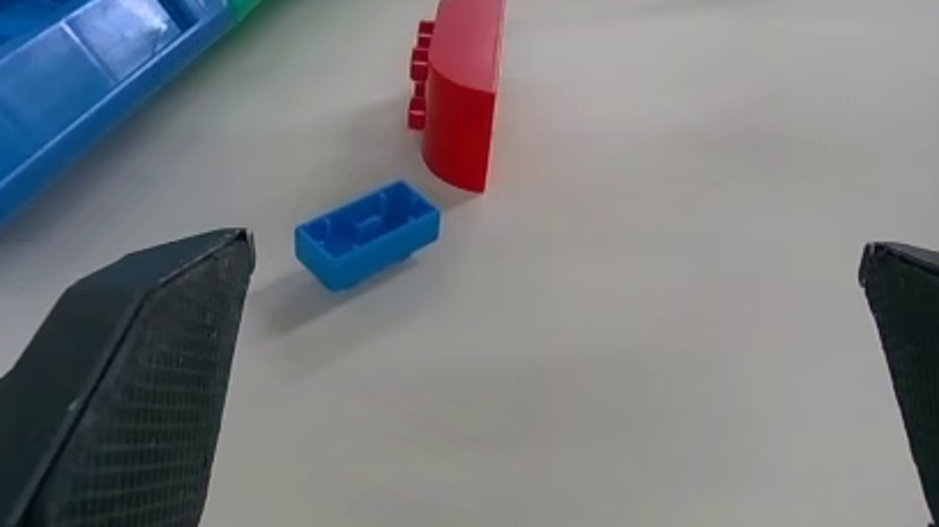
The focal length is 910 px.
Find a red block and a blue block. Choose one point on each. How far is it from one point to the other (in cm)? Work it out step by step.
Red block: at (459, 44), depth: about 23.9 cm
Blue block: at (346, 245), depth: about 21.2 cm
Gap in the image plane: about 5.7 cm
Depth gap = 23.9 - 21.2 = 2.7 cm
Straight-line distance = sqrt(gap in the image plane^2 + depth gap^2) = sqrt(5.7^2 + 2.7^2) = 6.3 cm
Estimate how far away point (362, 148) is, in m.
0.260
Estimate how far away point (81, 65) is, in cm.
20.6
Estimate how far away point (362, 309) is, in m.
0.211
